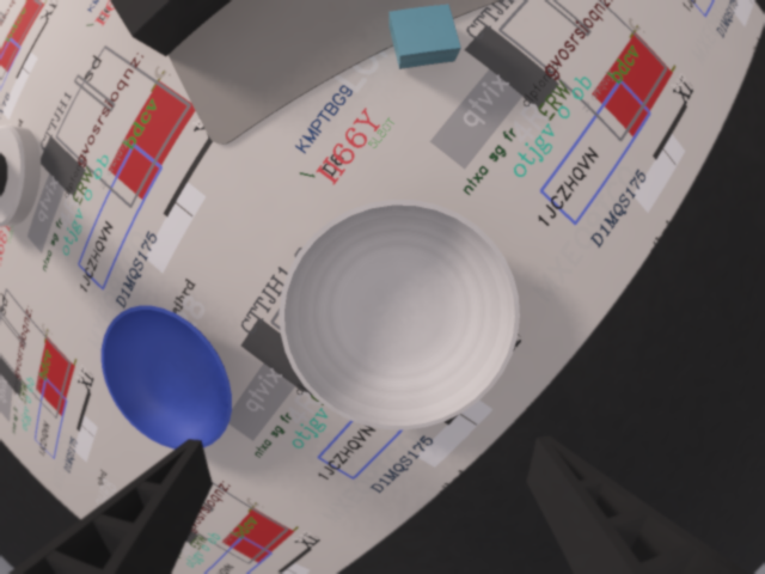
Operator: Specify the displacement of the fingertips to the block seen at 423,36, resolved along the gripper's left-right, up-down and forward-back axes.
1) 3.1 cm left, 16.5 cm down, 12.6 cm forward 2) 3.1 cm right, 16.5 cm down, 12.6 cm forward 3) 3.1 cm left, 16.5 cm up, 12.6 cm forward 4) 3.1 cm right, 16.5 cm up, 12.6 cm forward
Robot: 4
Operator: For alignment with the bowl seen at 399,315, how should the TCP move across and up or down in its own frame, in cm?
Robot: 2.0 cm right, 0.1 cm up
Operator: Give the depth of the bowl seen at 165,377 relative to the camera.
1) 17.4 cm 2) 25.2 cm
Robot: 2
